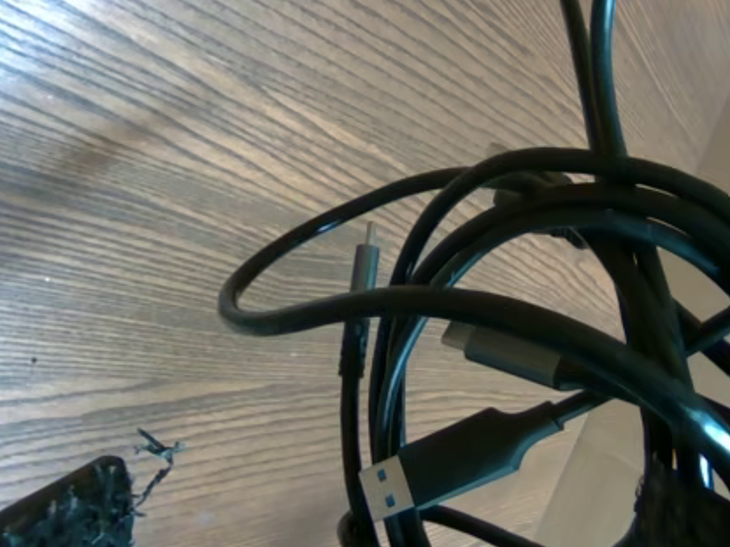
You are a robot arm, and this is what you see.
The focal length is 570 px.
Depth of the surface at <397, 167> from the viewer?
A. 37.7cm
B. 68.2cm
A.
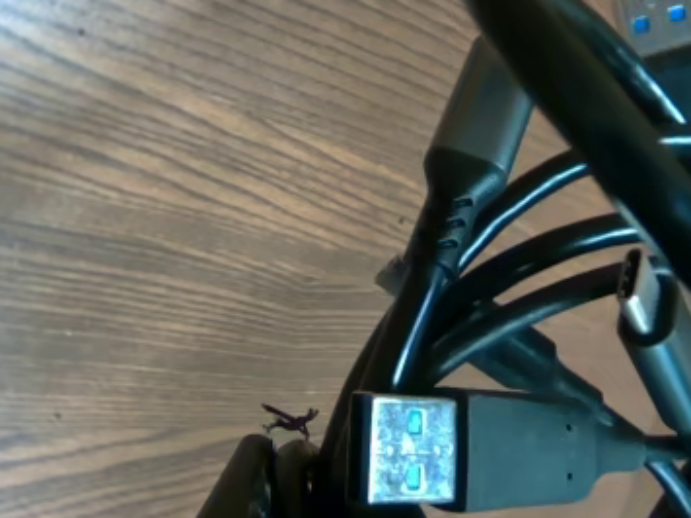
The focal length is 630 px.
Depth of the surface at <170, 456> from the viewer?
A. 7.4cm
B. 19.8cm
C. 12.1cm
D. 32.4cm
D.
